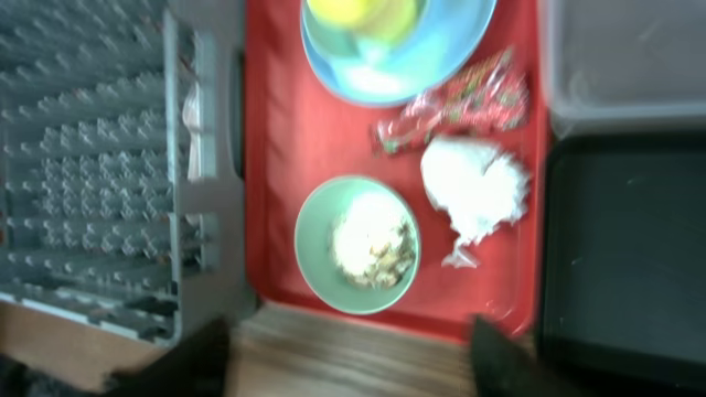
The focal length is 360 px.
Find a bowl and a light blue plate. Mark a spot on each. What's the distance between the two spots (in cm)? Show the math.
Bowl: pixel (354, 299), depth ≈ 34.3 cm
Light blue plate: pixel (383, 86), depth ≈ 33.2 cm
Offset in the image plane ≈ 20.2 cm
Depth offset = 34.3 - 33.2 = 1.1 cm
Distance = √(offset in the image plane² + depth offset²) = √(20.2² + 1.1²) = 20.2 cm
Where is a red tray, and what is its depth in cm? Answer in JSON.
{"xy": [307, 143], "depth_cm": 38.3}
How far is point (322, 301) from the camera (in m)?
0.380
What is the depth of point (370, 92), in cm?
33.7
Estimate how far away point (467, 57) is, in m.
0.286
